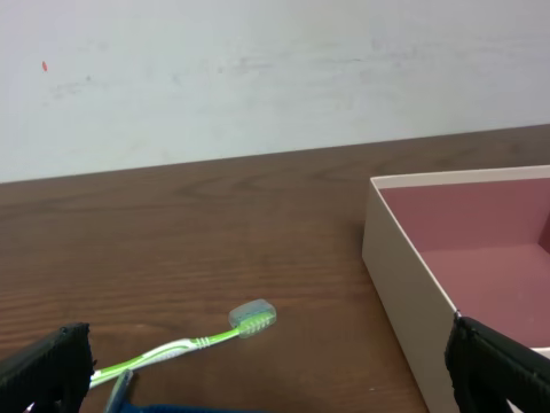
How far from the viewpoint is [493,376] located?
0.224ft

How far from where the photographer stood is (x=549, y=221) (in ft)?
1.24

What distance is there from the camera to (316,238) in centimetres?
42.6

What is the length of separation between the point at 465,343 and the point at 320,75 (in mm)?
557

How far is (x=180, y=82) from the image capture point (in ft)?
1.80

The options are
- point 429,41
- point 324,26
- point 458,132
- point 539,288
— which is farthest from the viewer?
point 458,132

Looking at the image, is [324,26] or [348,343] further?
[324,26]

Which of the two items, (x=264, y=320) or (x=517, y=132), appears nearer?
(x=264, y=320)

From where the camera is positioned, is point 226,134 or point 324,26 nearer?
point 324,26

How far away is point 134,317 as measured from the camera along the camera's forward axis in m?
0.33

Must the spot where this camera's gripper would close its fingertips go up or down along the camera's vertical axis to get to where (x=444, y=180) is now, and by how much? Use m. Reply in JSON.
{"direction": "up", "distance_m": 0.058}

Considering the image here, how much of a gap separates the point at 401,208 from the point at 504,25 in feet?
1.44

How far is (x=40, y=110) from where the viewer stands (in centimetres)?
53.3

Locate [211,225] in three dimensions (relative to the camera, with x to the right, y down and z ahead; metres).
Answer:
(-0.078, 0.023, 0.453)

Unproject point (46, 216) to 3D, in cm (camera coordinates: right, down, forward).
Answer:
(-30.5, 1.3, 48.2)

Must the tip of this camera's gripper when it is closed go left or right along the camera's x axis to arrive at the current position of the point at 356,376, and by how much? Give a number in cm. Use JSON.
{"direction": "right", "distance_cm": 6.5}

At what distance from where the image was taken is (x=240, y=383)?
0.27 m

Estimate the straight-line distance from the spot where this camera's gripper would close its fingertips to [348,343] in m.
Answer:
0.23

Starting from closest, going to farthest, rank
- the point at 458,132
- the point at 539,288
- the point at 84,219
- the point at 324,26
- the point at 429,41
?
the point at 539,288 → the point at 84,219 → the point at 324,26 → the point at 429,41 → the point at 458,132

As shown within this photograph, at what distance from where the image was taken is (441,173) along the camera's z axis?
351mm

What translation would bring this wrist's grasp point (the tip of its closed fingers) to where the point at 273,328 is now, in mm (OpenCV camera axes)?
(2, 70, 222)

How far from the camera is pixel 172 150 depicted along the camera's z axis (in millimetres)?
602

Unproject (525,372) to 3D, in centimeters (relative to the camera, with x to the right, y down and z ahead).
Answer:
(4.2, 2.8, 6.3)

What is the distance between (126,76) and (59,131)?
0.451 ft

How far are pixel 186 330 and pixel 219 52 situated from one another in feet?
1.31

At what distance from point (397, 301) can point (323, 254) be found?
0.12 metres

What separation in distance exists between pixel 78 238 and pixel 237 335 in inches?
9.97
